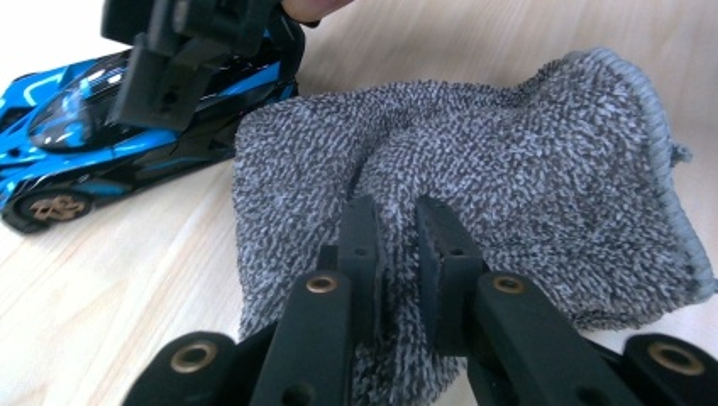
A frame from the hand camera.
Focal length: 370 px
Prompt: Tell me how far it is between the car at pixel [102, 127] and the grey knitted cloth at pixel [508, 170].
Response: roughly 15.4 centimetres

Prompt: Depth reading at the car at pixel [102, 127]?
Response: roughly 14.8 centimetres

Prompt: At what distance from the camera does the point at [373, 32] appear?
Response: roughly 19.9 centimetres

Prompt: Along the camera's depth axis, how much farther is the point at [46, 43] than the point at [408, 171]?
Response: roughly 11.4 centimetres

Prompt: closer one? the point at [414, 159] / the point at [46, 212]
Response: the point at [414, 159]

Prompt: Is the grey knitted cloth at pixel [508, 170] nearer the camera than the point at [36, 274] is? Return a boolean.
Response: true

